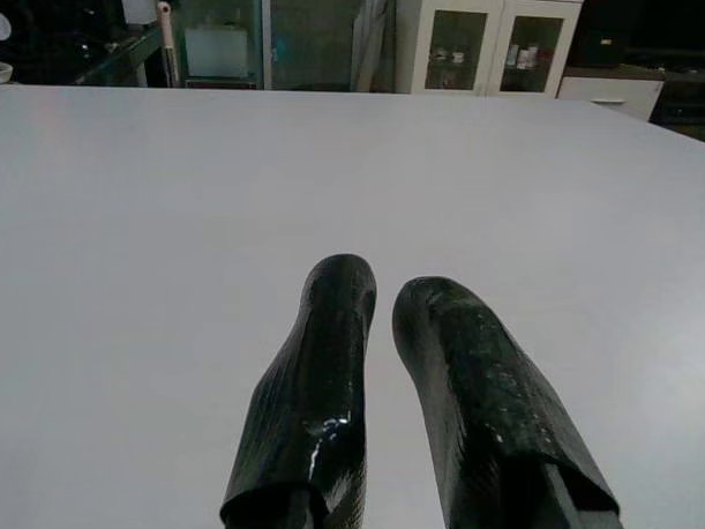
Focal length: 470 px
Given point (119, 509) and point (235, 486), return the one farther from the camera. Return JSON. Answer: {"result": "point (119, 509)"}
I'd like the distance from the camera to point (118, 511). In m, please. Return JSON. Answer: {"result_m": 0.137}
Which object, point (28, 57) or point (676, 499), has more distance to the camera? Return JSON. Answer: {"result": "point (28, 57)"}
